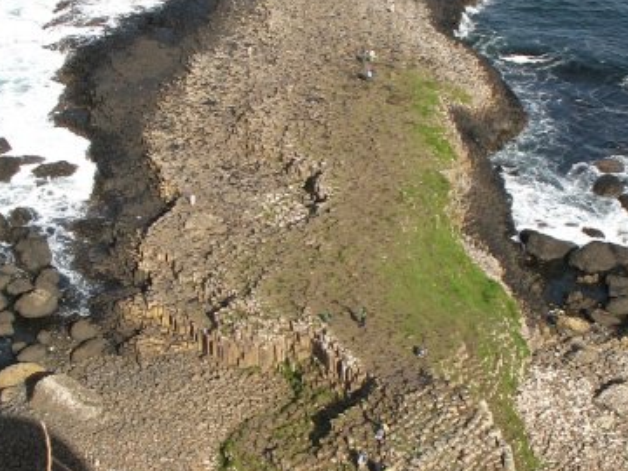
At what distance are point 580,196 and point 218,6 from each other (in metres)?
24.1

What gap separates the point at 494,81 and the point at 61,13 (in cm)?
2585

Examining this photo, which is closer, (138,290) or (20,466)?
(20,466)

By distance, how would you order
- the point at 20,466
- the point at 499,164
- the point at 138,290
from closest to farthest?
the point at 20,466, the point at 138,290, the point at 499,164

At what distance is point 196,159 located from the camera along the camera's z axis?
51.1 metres

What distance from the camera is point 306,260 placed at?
4483cm

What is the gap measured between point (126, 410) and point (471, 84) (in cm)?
2898

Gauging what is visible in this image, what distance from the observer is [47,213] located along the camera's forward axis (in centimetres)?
5171

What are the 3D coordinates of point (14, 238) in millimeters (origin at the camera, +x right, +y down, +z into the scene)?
(-13286, 101, 50244)

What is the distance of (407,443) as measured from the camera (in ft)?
123

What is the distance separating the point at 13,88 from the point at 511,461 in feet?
117

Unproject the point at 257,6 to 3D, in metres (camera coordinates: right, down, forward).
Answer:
(-3.26, -13.19, 64.22)

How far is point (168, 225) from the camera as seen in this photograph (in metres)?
47.5

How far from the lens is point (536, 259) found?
5046 centimetres

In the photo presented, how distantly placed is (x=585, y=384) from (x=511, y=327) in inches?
141

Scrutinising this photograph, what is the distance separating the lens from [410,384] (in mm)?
39805

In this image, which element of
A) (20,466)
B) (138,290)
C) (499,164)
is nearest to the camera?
(20,466)

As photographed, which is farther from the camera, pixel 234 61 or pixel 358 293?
pixel 234 61

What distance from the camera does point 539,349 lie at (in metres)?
43.5

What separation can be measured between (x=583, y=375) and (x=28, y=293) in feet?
73.9

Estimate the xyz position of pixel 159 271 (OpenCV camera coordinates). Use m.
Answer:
(-6.19, 1.42, 45.32)

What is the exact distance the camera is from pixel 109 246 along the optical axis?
49067 millimetres
